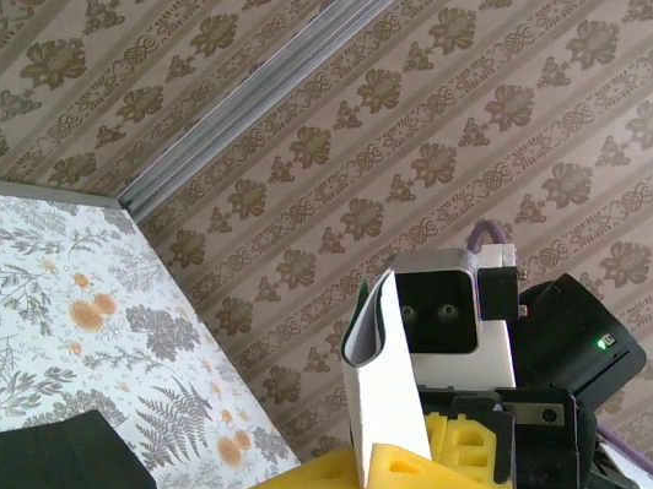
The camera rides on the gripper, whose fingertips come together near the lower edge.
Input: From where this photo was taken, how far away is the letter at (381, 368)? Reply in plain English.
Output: 9.3 centimetres or so.
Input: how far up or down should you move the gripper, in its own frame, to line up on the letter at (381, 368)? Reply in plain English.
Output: Should be 1.9 centimetres up.
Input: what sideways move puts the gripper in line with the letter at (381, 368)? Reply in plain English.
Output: 0.3 centimetres right or so.
